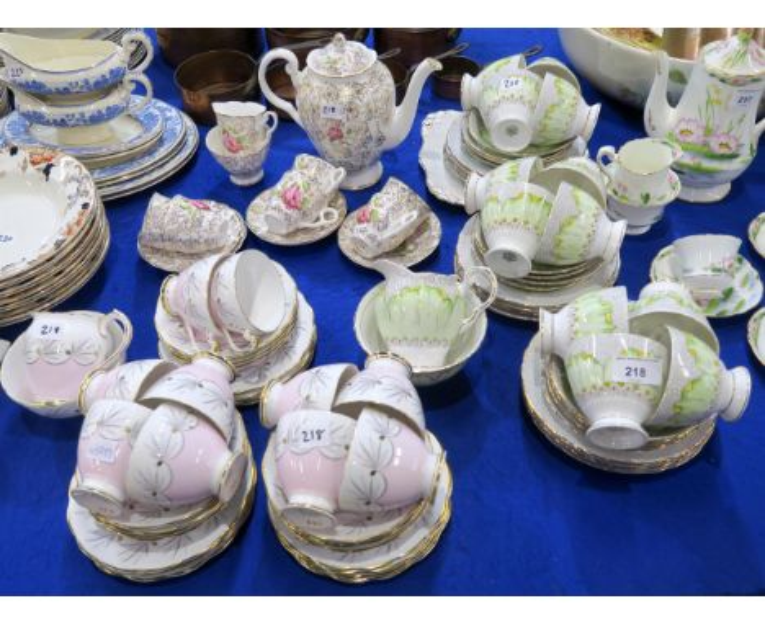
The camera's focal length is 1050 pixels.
> The spot at pixel (x=48, y=512) or the pink and white china cup at (x=182, y=461): which one is farther away from the camera? Answer in JSON.
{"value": "spot at pixel (x=48, y=512)"}
> What distance separates the saucer at (x=577, y=428) from the camera, in cm? Answer in JSON.
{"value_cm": 89.0}
> How much larger is the depth of the copper pot at (x=206, y=41) than that of the floral patterned teapot at (x=348, y=105), in cm? Answer in JSON.
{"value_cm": 28.4}
> Estimate the true distance between the green and white china cup at (x=617, y=386) and the copper pot at (x=206, y=41). In cm, please. Answer in JSON.
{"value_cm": 80.3}
> Which one is farther, camera-wise: the green and white china cup at (x=617, y=386) or the spot at pixel (x=118, y=149)? Answer in JSON.
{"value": "spot at pixel (x=118, y=149)"}
> Say the depth of the spot at pixel (x=147, y=280). In cm, please. Answer in JSON.
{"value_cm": 110.5}
> I need to know if the spot at pixel (x=71, y=234) is closer than 49 centimeters to the camera. Answer in JSON.
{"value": false}
